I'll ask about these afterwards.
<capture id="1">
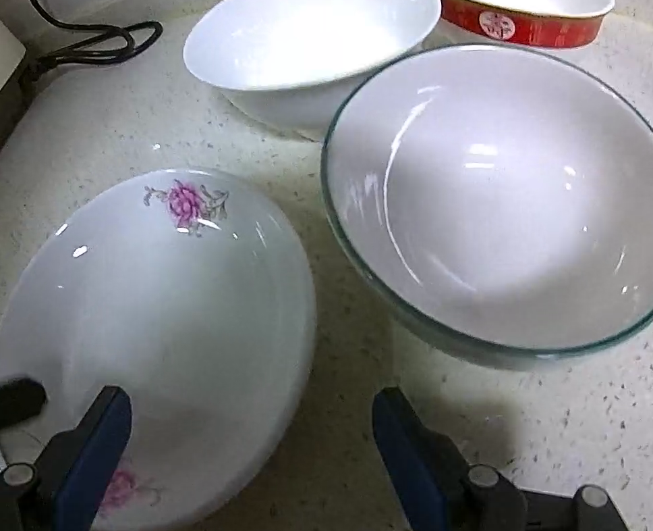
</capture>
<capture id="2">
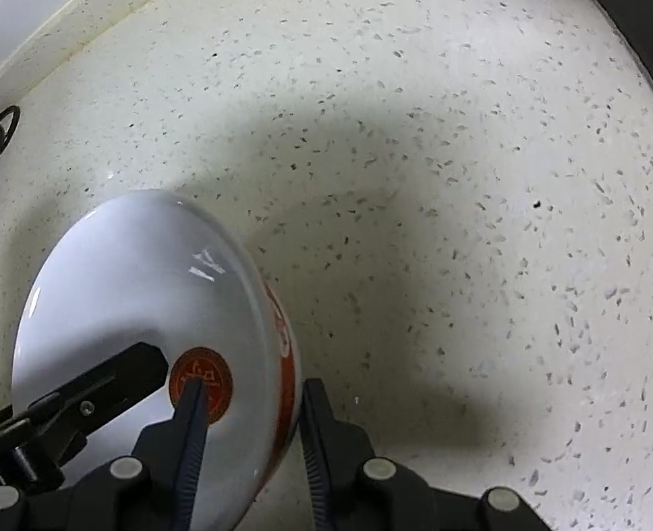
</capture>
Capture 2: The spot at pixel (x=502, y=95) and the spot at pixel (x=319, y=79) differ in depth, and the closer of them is the spot at pixel (x=502, y=95).
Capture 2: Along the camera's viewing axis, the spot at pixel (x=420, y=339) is 12.9 centimeters out.
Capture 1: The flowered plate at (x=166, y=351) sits 15.1 centimeters from the camera.
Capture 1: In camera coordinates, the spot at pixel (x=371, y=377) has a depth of 13.9 centimeters.
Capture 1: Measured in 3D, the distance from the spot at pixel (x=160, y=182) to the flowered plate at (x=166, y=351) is 6.7 centimeters.
